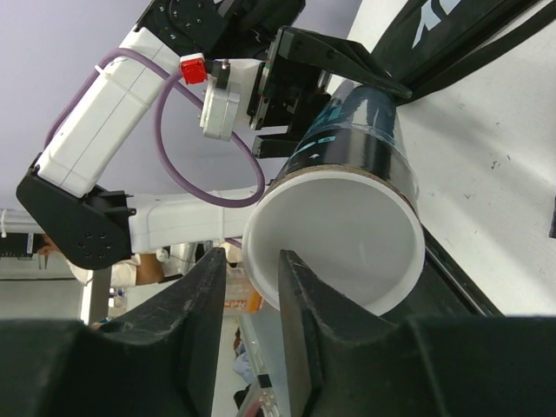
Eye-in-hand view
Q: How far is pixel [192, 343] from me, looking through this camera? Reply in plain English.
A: Measured from the camera, pixel [192, 343] is 7.1 centimetres away.
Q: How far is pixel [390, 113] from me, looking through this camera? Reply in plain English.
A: Measured from the camera, pixel [390, 113] is 28.4 centimetres away.
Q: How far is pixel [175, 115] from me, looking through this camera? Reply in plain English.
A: Measured from the camera, pixel [175, 115] is 68.9 centimetres away.
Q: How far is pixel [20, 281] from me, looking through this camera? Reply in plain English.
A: Measured from the camera, pixel [20, 281] is 280.1 centimetres away.
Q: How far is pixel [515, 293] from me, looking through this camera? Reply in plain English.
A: Measured from the camera, pixel [515, 293] is 36.9 centimetres away.
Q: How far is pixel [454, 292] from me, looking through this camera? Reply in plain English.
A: Measured from the camera, pixel [454, 292] is 42.9 centimetres away.
